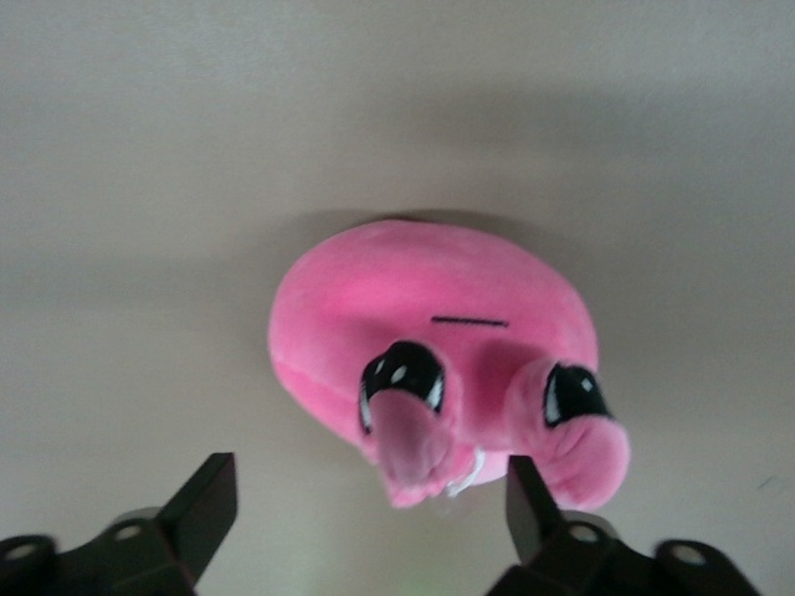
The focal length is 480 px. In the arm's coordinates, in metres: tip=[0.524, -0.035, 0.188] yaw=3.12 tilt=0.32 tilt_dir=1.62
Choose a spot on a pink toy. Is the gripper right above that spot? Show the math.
Pink toy: pixel (487, 342)
Where the gripper would land: (372, 453)
Gap right in the picture ~ 0.052 m
Gap up in the picture ~ 0.020 m
Picture right, in the arm's axes = (cos(yaw), sin(yaw)) = (cos(3.12), sin(3.12)) = (-1.000, 0.022)
Picture up, in the arm's axes = (-sin(yaw), cos(yaw)) = (-0.022, -1.000)
Move = gap right * picture right + gap up * picture up = 0.052 * (-1.000, 0.022) + 0.020 * (-0.022, -1.000) = (-0.052, -0.019) m
Goal = tip + move = (0.524, -0.035) + (-0.052, -0.019) = (0.472, -0.054) m
Length of the move = sqrt((-0.052)**2 + (-0.019)**2) = 0.055 m
Lined up (within 0.02 m)? 0.055 >= 0.02, so no
